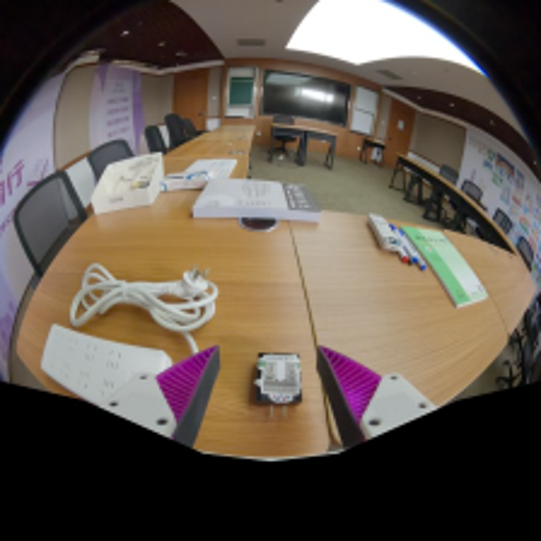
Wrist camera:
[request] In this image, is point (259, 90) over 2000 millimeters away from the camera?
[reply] Yes.
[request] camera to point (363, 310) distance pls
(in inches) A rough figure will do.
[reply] Roughly 11 inches from the viewpoint.
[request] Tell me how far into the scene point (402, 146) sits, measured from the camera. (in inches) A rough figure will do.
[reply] About 190 inches.
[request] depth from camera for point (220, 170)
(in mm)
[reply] I'd say 693 millimeters.
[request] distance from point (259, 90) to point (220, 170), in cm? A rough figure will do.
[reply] They're about 508 centimeters apart.
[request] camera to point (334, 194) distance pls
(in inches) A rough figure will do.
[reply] Looks like 103 inches.
